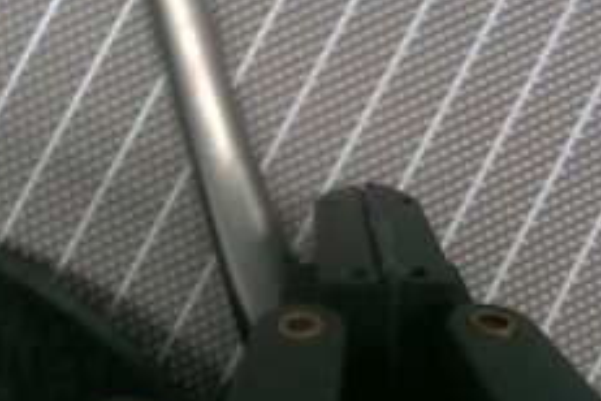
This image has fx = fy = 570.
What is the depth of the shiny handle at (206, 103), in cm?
11.0
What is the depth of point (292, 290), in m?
0.084
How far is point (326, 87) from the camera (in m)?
0.111
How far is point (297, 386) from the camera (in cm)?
6.0
